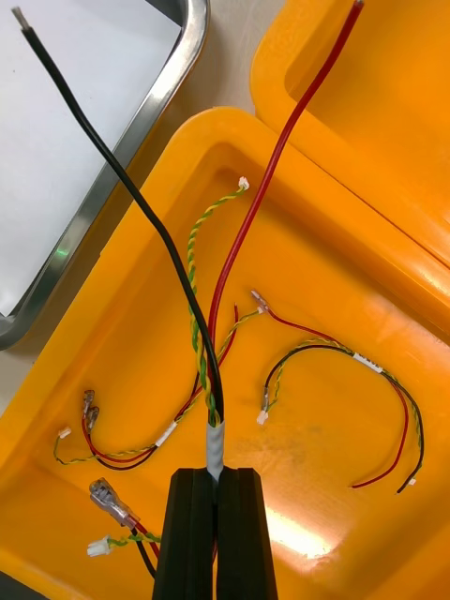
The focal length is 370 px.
which one closer to camera, pixel (345, 185) or pixel (16, 541)?

pixel (345, 185)

Say whether pixel (78, 163) sits closer to the lens than pixel (121, 375) does. Write 1 for yes and 0 for no.

1

What's the distance from my viewpoint to pixel (187, 444)? No need to be exact. Say it as you would aloud.

twenty-eight centimetres

